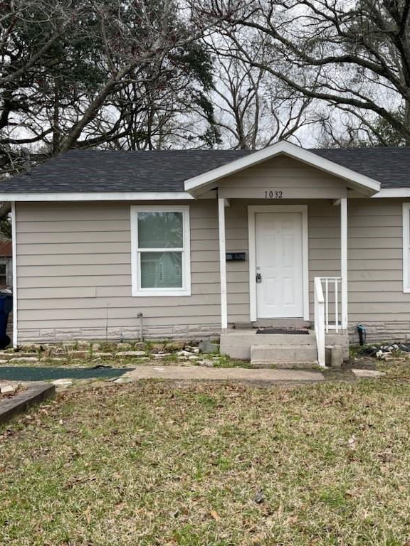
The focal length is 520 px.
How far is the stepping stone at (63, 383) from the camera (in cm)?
619.1
